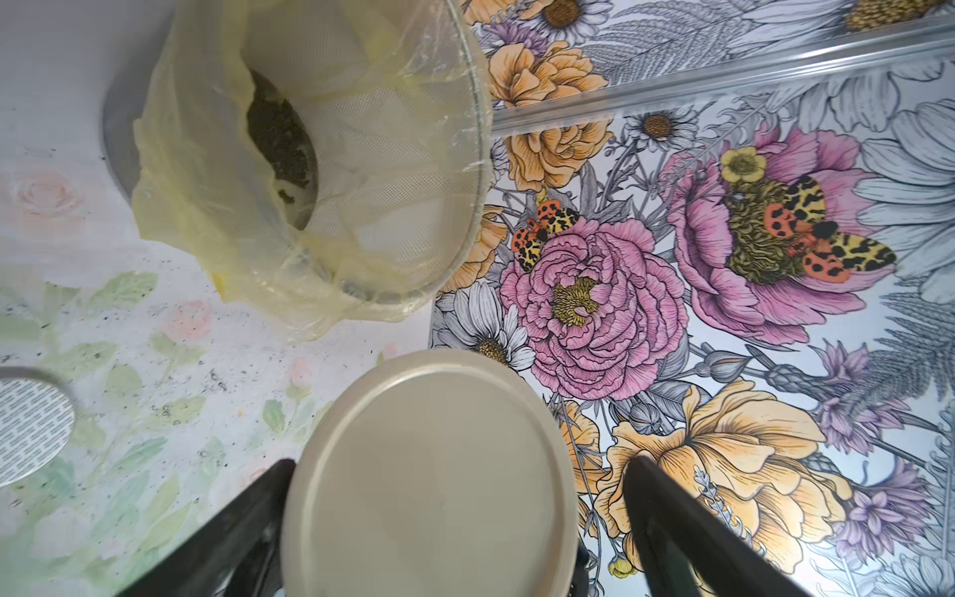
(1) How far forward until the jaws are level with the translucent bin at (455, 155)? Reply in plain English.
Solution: Along the gripper's pointing direction, the translucent bin at (455, 155) lies ahead of the fingertips by 32.4 cm.
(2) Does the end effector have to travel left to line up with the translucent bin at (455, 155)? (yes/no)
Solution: yes
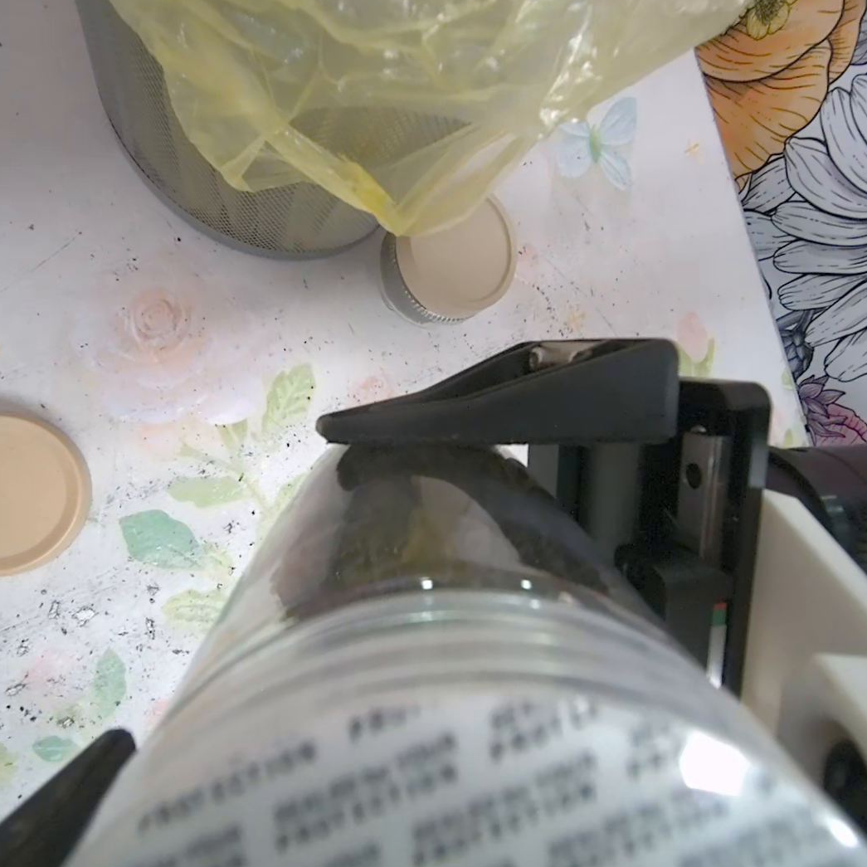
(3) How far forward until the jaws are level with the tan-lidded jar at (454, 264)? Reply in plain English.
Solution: Along the gripper's pointing direction, the tan-lidded jar at (454, 264) lies ahead of the fingertips by 29.6 cm.
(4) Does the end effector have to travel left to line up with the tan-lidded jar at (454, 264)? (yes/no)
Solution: no
